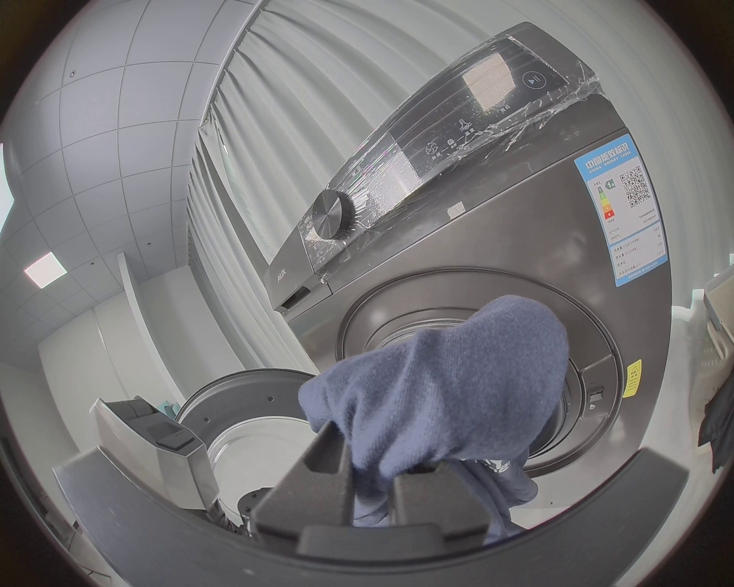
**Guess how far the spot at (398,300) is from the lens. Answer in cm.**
Close to 23.6 cm.

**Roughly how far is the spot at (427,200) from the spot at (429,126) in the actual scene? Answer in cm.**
My estimate is 6.5 cm.

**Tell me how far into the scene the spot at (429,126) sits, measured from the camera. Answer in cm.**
Somewhere near 13.2 cm.

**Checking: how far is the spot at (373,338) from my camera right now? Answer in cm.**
Approximately 29.4 cm.

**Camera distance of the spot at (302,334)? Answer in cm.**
Roughly 39.3 cm from the viewpoint.

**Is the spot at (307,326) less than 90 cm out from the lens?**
Yes

